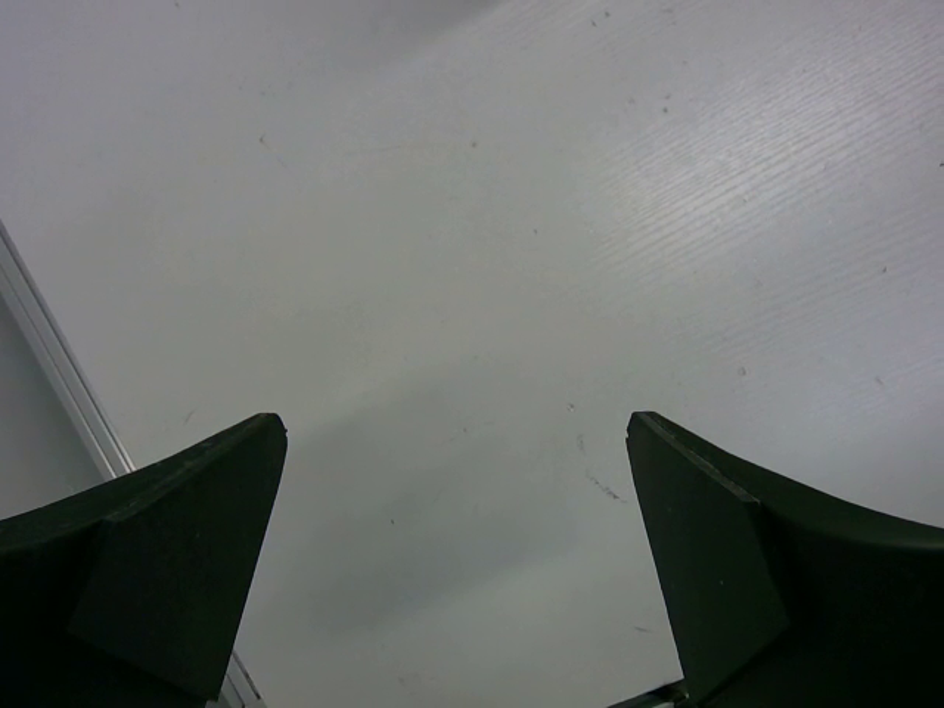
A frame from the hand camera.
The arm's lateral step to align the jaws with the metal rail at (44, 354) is 27.1cm left.
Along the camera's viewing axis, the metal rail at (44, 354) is 36.6cm out.
